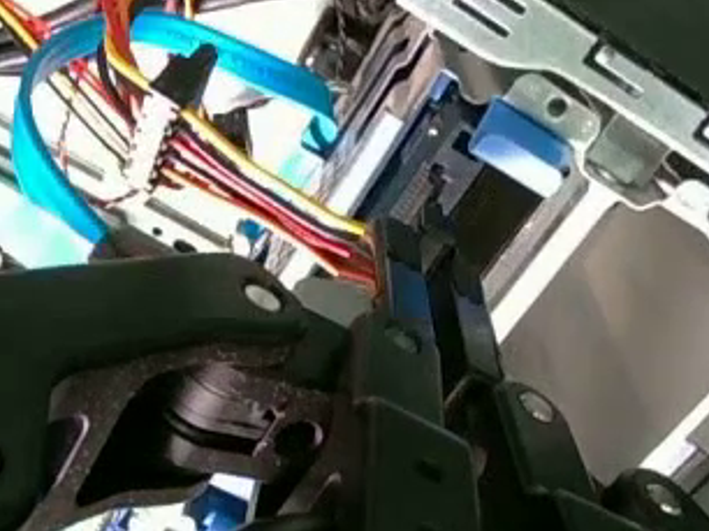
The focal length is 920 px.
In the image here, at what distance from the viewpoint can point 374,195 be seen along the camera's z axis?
0.587 ft

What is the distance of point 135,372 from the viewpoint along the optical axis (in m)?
0.095

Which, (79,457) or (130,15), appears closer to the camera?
(79,457)

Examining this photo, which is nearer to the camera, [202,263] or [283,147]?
[202,263]

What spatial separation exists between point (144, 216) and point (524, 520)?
252 millimetres

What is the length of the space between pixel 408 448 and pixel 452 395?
38 mm

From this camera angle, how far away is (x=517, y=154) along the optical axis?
0.159 metres

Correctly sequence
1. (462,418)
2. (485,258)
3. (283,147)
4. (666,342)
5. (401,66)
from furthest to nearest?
(283,147), (666,342), (401,66), (485,258), (462,418)

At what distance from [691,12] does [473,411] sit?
0.220 ft

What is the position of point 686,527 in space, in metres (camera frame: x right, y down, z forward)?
(0.043, 0.034, 0.115)

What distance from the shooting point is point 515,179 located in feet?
0.558

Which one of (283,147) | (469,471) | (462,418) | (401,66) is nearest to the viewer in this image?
(469,471)

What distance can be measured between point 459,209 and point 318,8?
0.148m

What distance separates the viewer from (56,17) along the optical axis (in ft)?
0.839

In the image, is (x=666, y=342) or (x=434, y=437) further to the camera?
(x=666, y=342)

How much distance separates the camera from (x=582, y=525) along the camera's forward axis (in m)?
0.096

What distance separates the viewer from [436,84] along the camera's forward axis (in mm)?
172

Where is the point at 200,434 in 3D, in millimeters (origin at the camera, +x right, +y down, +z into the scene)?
(-19, 21, 112)

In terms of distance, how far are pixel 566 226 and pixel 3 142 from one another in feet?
0.733

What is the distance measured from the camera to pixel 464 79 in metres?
0.167

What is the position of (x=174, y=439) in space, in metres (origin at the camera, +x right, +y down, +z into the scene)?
(-0.022, 0.021, 0.111)

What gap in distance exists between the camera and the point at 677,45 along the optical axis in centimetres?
14.0

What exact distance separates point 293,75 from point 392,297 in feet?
0.294
